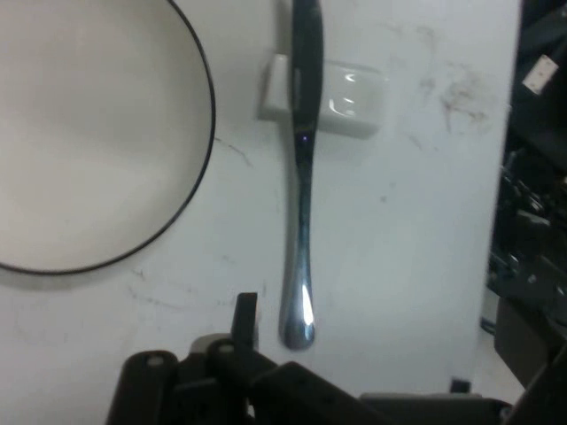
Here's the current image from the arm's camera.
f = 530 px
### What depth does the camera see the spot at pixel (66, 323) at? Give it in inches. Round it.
13

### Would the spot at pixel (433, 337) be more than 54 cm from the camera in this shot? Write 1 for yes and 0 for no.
0

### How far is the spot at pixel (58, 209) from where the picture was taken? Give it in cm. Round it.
32

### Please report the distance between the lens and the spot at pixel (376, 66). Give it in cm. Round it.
34

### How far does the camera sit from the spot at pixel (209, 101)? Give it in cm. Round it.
31

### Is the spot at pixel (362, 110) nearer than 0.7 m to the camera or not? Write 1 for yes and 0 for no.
1

